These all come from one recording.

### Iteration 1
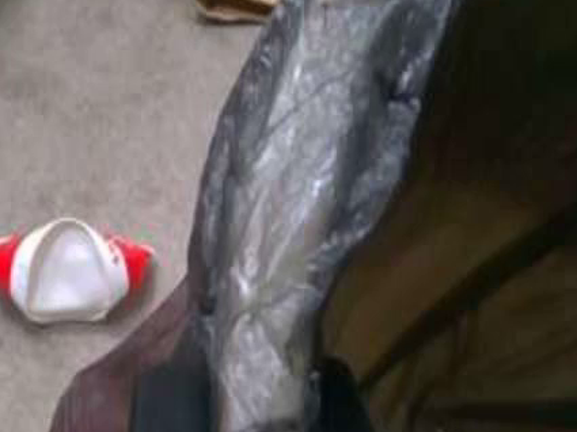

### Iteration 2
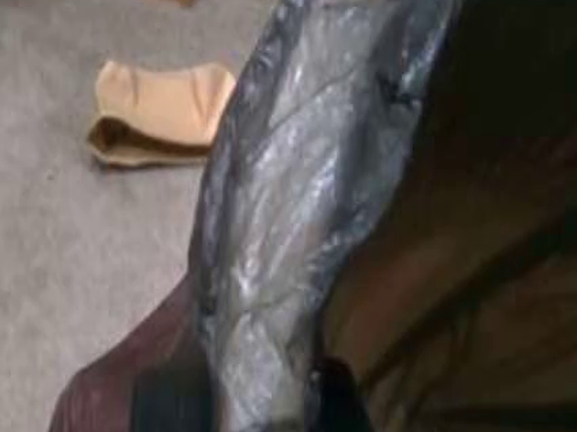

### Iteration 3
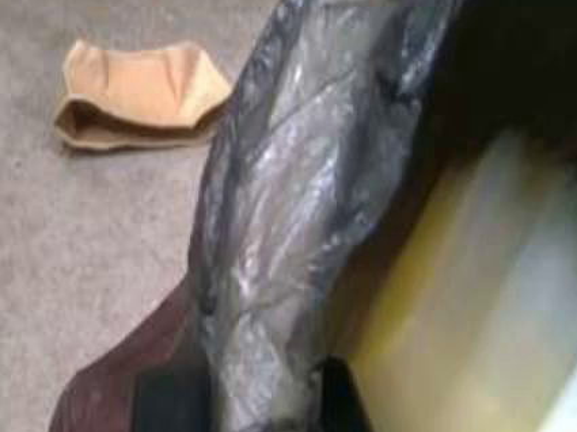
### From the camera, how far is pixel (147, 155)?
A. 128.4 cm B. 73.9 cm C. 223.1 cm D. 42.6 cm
B

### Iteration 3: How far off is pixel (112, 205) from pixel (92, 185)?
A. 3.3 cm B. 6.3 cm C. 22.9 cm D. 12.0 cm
A

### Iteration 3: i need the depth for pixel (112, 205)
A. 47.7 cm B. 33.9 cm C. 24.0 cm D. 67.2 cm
D

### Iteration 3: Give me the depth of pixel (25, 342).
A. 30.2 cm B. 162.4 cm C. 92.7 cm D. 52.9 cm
D

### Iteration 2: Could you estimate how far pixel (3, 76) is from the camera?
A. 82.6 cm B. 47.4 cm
A

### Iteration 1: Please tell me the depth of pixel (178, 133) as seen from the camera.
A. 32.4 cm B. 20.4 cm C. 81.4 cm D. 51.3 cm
C

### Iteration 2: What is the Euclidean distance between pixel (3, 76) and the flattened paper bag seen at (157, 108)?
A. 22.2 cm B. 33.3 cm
A

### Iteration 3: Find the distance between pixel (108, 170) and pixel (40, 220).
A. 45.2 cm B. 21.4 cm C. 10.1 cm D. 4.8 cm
C

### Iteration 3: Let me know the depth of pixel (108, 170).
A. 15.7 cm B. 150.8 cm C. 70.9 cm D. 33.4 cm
C

